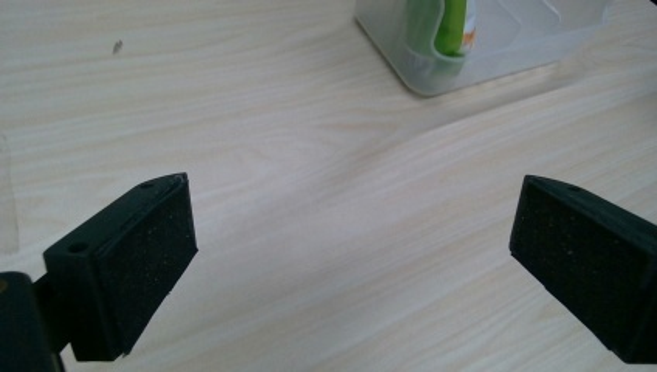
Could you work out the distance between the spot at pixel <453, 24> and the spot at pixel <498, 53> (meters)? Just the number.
0.073
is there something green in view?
yes, near the top edge
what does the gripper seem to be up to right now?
The gripper is open and empty over the table, maybe about to reach for something.
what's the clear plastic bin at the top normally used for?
holding or storing small items
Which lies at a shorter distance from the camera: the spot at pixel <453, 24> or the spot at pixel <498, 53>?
spot at pixel <453, 24>
